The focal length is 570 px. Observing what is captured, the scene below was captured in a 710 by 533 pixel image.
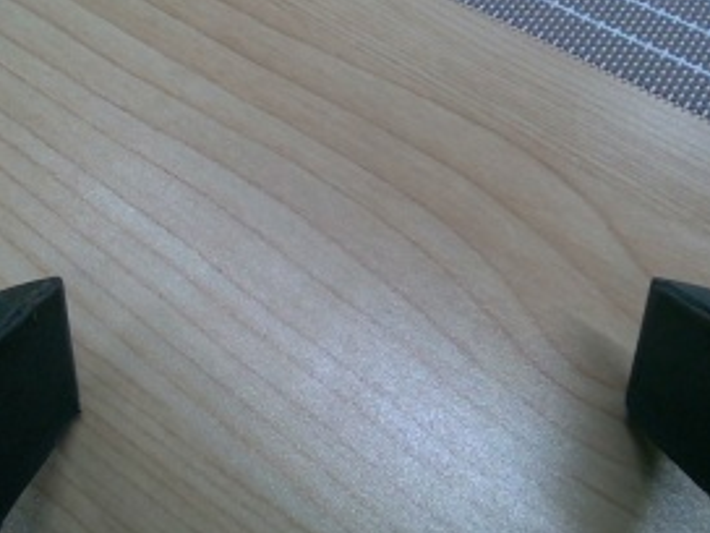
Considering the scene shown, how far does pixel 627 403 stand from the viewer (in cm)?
10.0

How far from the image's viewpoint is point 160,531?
8.5cm

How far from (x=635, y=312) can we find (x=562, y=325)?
14 millimetres

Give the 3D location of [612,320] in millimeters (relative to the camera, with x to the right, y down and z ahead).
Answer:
(46, 10, 108)

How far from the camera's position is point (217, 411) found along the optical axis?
94mm

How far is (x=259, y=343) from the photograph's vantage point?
10.0 cm

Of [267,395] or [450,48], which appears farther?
[450,48]

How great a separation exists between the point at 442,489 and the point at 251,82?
3.63 inches

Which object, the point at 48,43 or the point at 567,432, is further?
the point at 48,43

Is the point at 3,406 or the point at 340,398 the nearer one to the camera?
the point at 3,406

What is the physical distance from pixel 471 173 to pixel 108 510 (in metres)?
0.091

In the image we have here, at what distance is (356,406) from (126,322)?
0.143 ft

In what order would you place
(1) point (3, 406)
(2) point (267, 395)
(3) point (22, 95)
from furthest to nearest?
(3) point (22, 95)
(2) point (267, 395)
(1) point (3, 406)

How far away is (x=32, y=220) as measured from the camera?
106 mm

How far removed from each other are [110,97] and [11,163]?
0.083 ft

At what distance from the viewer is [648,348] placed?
0.278ft

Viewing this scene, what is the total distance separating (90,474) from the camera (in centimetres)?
8.7

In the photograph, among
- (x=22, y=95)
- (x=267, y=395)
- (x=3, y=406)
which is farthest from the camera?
(x=22, y=95)

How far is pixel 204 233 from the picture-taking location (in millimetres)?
108

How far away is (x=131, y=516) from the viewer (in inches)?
3.36

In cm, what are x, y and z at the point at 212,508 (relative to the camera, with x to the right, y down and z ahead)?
(-2.2, 3.8, 8.7)

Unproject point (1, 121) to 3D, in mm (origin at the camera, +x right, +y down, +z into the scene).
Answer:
(-77, -32, 116)
